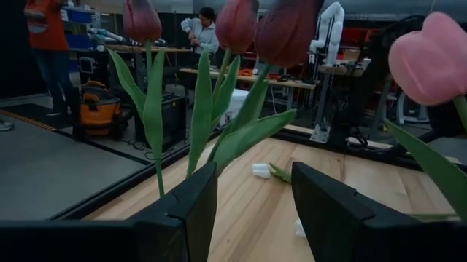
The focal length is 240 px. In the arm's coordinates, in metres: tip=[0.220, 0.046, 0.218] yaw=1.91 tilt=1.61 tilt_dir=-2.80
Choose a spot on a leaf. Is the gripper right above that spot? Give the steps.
Leaf: at (238, 141)
Going straight down, the gripper lands: below the picture
Offset right in the picture ≈ -0.009 m
Offset up in the picture ≈ 0.035 m
Picture right, in the arm's axes = (cos(yaw), sin(yaw)) = (cos(1.91), sin(1.91)) = (-0.333, 0.943)
Picture up, in the arm's axes = (-sin(yaw), cos(yaw)) = (-0.943, -0.333)
Move = offset right × picture right + offset up × picture up = -0.009 × (-0.333, 0.943) + 0.035 × (-0.943, -0.333) = (-0.030, -0.020) m
Target = tip + move = (0.220, 0.046) + (-0.030, -0.020) = (0.190, 0.026) m
Length of the move = √((-0.030)² + (-0.020)²) = 0.036 m
Lined up (within 0.02 m)? 0.036 ≥ 0.02, so no
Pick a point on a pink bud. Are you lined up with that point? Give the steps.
Pink bud: at (141, 22)
Going straight down, the gripper lands: below the picture
Offset right in the picture ≈ -0.107 m
Offset up in the picture ≈ 0.139 m
Picture right, in the arm's axes = (cos(yaw), sin(yaw)) = (cos(1.91), sin(1.91)) = (-0.333, 0.943)
Picture up, in the arm's axes = (-sin(yaw), cos(yaw)) = (-0.943, -0.333)
Move = offset right × picture right + offset up × picture up = -0.107 × (-0.333, 0.943) + 0.139 × (-0.943, -0.333) = (-0.095, -0.147) m
Target = tip + move = (0.220, 0.046) + (-0.095, -0.147) = (0.125, -0.101) m
Length of the move = √((-0.095)² + (-0.147)²) = 0.175 m
Lined up (within 0.02 m)? 0.175 ≥ 0.02, so no
